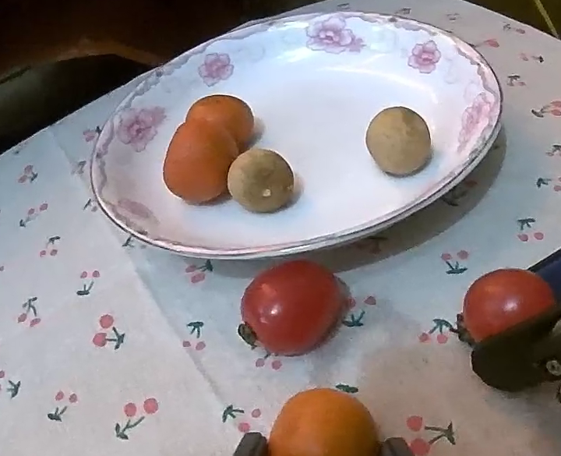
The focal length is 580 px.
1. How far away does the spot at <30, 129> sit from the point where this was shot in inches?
17.0 inches
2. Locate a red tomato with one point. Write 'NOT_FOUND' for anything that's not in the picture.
<506, 304>
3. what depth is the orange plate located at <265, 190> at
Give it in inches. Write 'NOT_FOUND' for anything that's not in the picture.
NOT_FOUND
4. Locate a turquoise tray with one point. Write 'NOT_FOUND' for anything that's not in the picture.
NOT_FOUND
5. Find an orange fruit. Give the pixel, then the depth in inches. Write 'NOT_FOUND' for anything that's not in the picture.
<325, 443>, 5.2 inches
